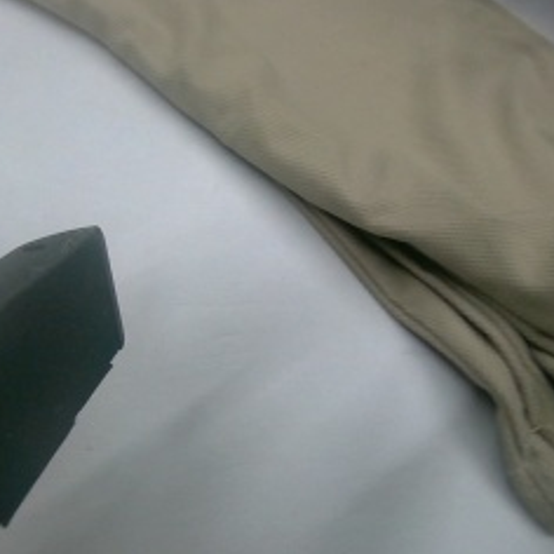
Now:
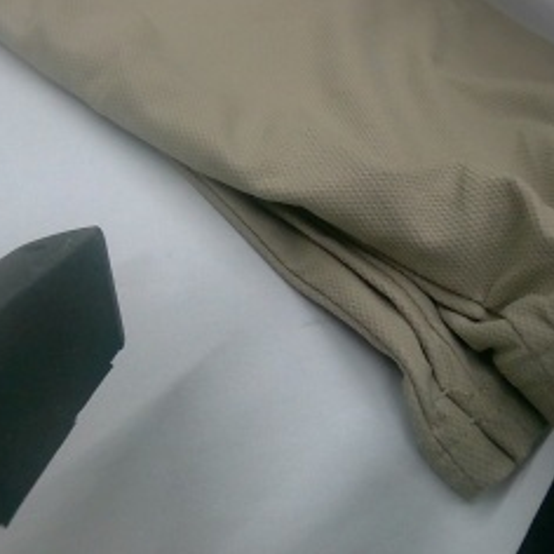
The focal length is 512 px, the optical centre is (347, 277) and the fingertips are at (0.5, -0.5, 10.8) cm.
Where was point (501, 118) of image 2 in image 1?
out of view
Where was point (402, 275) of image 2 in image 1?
[499, 315]
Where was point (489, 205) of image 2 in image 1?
out of view
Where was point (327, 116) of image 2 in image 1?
[428, 159]
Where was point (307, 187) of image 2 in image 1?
[416, 226]
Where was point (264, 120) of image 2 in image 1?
[372, 161]
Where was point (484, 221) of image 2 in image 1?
out of view
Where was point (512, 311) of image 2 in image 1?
out of view
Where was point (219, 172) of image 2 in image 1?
[334, 206]
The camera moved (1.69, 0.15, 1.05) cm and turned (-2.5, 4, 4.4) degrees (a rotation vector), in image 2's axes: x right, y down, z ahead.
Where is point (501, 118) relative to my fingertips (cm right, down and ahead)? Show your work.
In image 1: out of view, so can't triangulate
Depth by eye ~ 17.4 cm
Right of the camera = (x - centre x) * depth / focal length = (501 - 347) * 17.4 / 512 = 5.2 cm
Down from the camera = (y - centre y) * depth / focal length = (118 - 277) * 17.4 / 512 = -5.4 cm
From the fingertips = (right, down, depth) - fingertips = (5.2, -5.4, 17.4) - (0.5, -0.5, 10.8) = (4.7, -4.9, 6.6) cm
Would the fingertips close on that exact spot? no
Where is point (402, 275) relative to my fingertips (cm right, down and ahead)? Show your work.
In image 1: (499, 315)
Lens distortion: small
With the camera's turn undone = (499, 315) rotated by (2.5, -4, -4.4) degrees = (462, 282)
Disparity in x = 462 - 402 = 60 px
Pixels from centre = 462 - 347 = 115 px
Depth = (focal length * move right - pixels from centre * move ahead) / disparity = (512 * 1.69 - 115 * 1.05) / 60 = (865.28 - 120.75) / 60 = 744.53 / 60 = 12.4 cm
Right of the camera = (x - centre x) * depth / focal length = (402 - 347) * 12.4 / 512 = 1.3 cm
Down from the camera = (y - centre y) * depth / focal length = (275 - 277) * 12.4 / 512 = 0.0 cm
From the fingertips = (right, down, depth) - fingertips = (1.3, 0.0, 12.4) - (0.5, -0.5, 10.8) = (0.8, 0.5, 1.6) cm
Would the fingertips close on that exact spot? maybe
